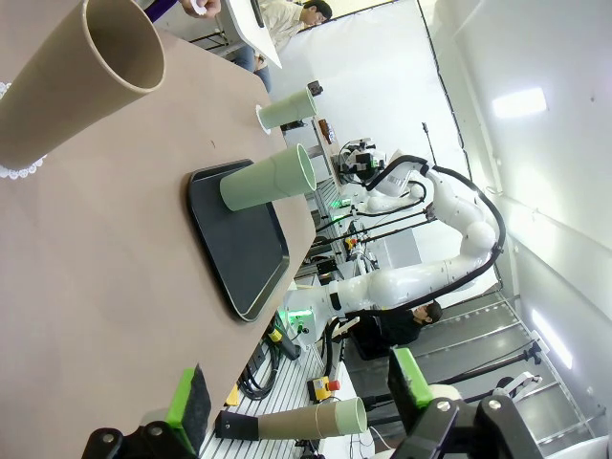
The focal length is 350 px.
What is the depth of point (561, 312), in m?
2.674
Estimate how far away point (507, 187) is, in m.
3.339
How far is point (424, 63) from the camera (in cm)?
309.5
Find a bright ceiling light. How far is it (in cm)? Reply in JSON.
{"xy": [523, 102], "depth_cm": 253.6}
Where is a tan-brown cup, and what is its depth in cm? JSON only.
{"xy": [100, 61], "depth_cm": 15.0}
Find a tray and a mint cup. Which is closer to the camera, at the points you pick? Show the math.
Tray: pixel (243, 241), depth ~ 63.8 cm
Mint cup: pixel (283, 176), depth ~ 54.6 cm
Compare the depths: 54.6 < 63.8
Closer: mint cup
